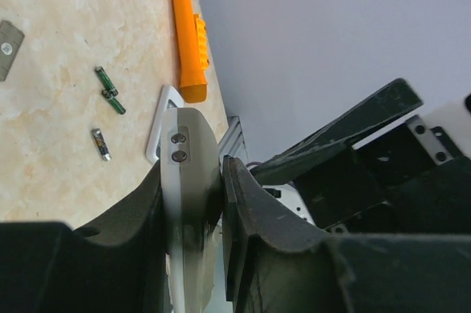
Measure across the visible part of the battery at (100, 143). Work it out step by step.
Real size ≈ 4.2 cm
Edges: (94, 129), (108, 160)
Size in the image = √((108 − 94)² + (160 − 129)²) = 34 px
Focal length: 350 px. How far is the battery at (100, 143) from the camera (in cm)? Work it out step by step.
Distance from the camera = focal length × real size ÷ size in the image = 350 × 4.2 ÷ 34 = 43.2 cm
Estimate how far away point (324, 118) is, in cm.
81.1
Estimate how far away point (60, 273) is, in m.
0.034
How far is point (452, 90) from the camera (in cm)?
68.7
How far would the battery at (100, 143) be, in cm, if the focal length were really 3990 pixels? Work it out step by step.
Distance from the camera = focal length × real size ÷ size in the image = 3990 × 4.2 ÷ 34 = 492.9 cm
